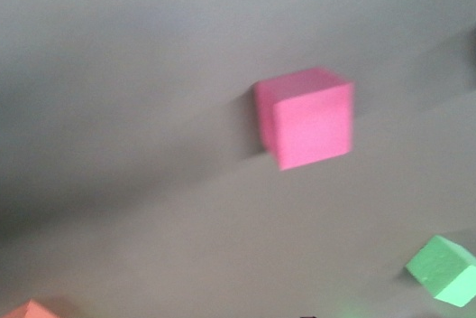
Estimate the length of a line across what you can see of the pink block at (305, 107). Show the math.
True span ≈ 7.9 cm
Opposite edges: (298, 72), (318, 160)
Apparent span = √((318 - 298)² + (160 - 72)²) = 90 px
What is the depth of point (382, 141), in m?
0.363
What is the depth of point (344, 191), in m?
0.391
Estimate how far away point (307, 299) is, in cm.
48.1
